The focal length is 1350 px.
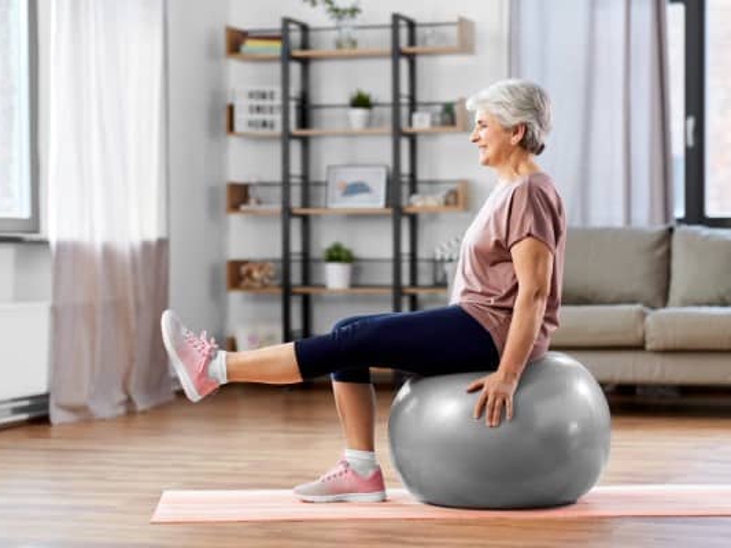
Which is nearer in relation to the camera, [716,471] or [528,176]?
[528,176]

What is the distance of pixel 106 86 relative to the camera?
18.7 ft

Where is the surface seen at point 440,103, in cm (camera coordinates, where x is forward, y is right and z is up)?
(677, 38, 86)

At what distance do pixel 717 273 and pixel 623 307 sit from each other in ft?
2.10

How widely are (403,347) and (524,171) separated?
52cm

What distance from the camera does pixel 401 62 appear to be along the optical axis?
6870mm

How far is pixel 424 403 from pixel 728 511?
31.0 inches

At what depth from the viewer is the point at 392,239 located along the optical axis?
682 cm

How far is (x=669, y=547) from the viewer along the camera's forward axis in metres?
2.86

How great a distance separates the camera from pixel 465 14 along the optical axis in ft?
22.2

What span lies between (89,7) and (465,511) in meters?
3.20

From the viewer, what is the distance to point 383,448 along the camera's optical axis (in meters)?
4.50

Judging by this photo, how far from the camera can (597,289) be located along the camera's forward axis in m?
6.01

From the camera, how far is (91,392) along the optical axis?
18.0ft

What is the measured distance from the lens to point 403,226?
6917mm

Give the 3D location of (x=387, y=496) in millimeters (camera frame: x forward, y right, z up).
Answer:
(3470, 57, -574)

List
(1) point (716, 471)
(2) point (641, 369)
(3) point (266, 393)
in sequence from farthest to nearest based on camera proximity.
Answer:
(3) point (266, 393) → (2) point (641, 369) → (1) point (716, 471)

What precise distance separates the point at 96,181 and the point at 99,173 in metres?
0.04

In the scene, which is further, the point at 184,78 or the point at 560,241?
the point at 184,78

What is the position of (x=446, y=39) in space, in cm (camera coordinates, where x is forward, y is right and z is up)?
(681, 41, 119)

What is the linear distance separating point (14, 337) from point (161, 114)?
57.3 inches

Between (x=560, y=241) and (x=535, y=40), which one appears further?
(x=535, y=40)

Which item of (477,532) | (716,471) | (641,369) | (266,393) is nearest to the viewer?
(477,532)
